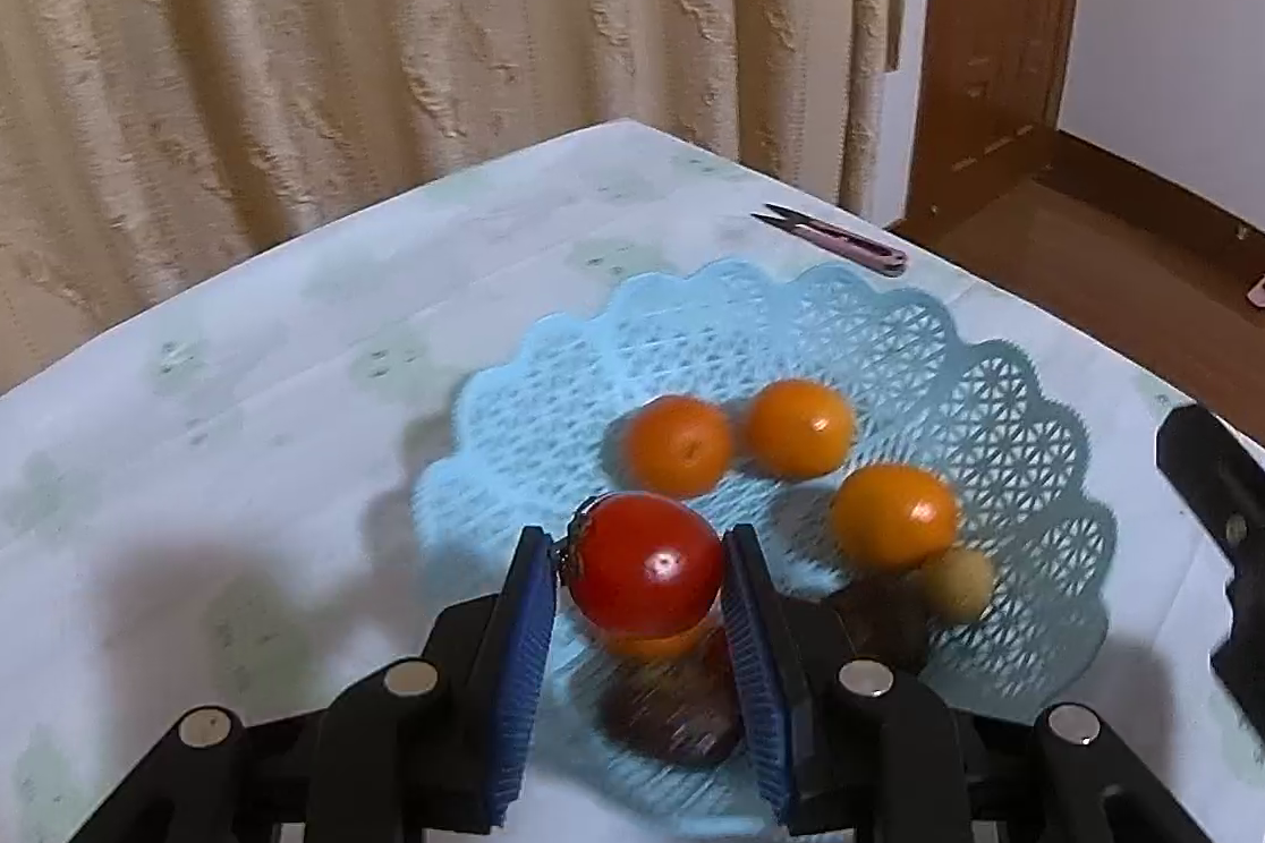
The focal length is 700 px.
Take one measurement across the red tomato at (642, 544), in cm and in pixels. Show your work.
Real size: about 2.5 cm
Edge pixels: (642, 493), (642, 637)
Size in the image = 637 - 493 = 144 px
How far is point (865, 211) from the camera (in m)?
1.052
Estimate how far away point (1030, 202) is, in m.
1.938
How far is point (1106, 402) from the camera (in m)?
0.280
